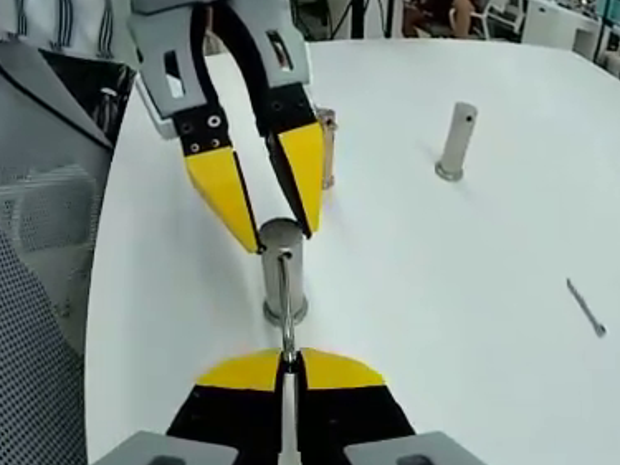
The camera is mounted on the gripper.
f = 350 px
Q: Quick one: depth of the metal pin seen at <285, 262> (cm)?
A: Approximately 14.9cm.
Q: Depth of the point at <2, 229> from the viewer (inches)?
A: Approximately 7.3in.
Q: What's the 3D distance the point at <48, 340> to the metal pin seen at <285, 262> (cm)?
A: Approximately 19.5cm.
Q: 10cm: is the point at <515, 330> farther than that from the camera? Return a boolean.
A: True
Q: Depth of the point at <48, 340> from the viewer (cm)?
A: Approximately 19.5cm.
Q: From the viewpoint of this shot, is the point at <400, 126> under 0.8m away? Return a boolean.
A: True
